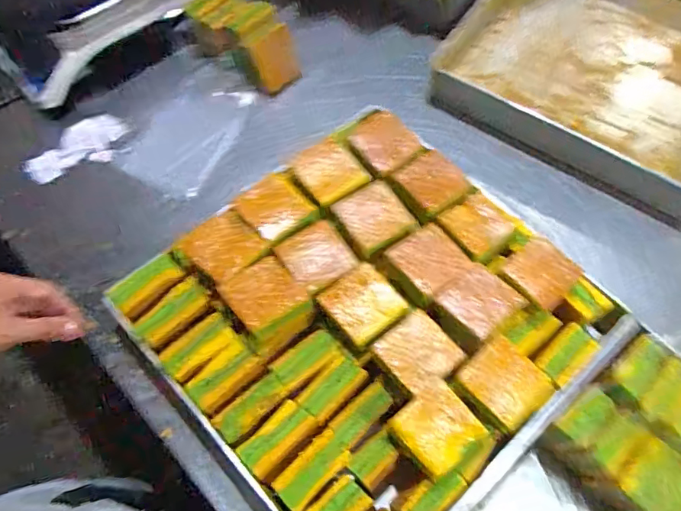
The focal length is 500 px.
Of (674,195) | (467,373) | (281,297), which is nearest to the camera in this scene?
(467,373)

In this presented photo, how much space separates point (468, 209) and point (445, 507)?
336 millimetres

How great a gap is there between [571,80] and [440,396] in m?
0.626

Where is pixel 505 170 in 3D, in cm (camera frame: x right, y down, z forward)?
(27.0, -13.5, 80.4)

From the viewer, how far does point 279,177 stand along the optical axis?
0.635m

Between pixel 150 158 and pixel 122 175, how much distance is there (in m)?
0.047

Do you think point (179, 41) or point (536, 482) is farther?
point (179, 41)

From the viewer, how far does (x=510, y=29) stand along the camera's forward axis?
0.876m

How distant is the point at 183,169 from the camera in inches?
30.39

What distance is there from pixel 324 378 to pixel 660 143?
62.8cm

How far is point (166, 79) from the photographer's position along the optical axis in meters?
0.825

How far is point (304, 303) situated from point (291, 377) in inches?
3.27

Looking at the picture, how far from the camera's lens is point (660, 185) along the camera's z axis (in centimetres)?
70.9

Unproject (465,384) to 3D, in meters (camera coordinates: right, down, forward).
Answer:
(0.128, 0.133, 0.488)

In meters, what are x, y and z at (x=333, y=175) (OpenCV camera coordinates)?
(-0.007, -0.096, 0.627)

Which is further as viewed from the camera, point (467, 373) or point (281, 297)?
point (281, 297)

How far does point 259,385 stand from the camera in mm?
539

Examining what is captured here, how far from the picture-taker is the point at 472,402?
482 millimetres

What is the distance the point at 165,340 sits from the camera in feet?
1.865

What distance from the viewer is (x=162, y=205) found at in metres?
0.758

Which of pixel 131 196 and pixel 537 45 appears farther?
pixel 537 45

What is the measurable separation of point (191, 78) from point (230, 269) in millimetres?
410

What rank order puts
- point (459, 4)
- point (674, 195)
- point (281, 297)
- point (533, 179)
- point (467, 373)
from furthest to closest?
point (459, 4) → point (533, 179) → point (674, 195) → point (281, 297) → point (467, 373)
